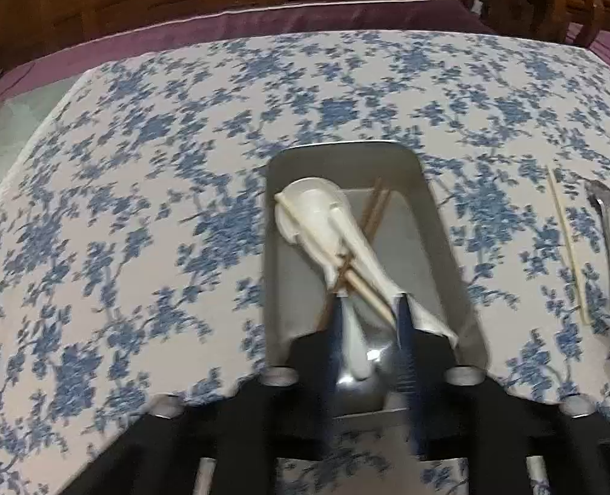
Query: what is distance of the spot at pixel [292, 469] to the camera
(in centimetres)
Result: The camera is separated from the spot at pixel [292, 469] by 20.2 cm.
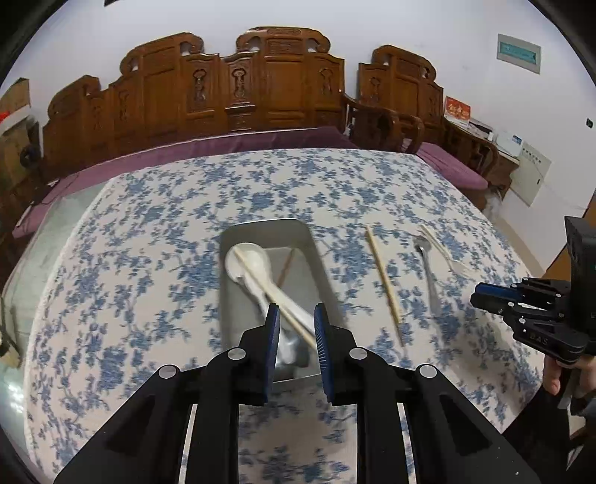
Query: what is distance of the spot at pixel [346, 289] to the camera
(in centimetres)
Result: The camera is separated from the spot at pixel [346, 289] by 30.5 cm.
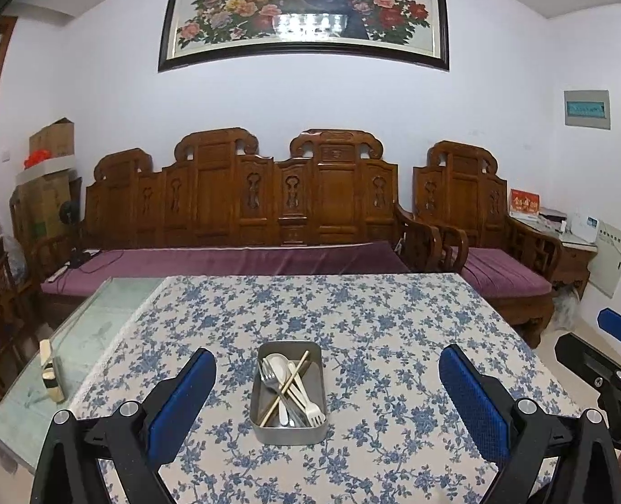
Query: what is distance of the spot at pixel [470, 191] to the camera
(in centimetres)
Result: The camera is separated from the spot at pixel [470, 191] by 151.7 cm.
